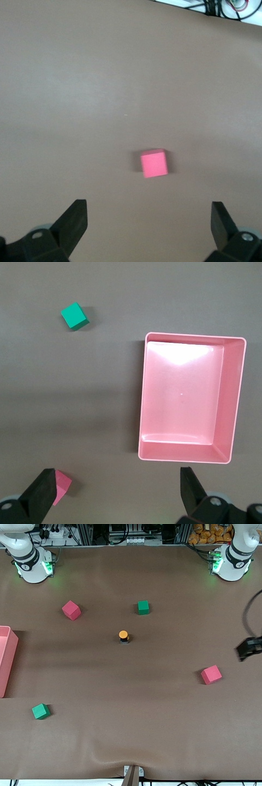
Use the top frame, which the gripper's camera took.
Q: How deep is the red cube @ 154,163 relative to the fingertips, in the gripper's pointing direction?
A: ~14.9 in
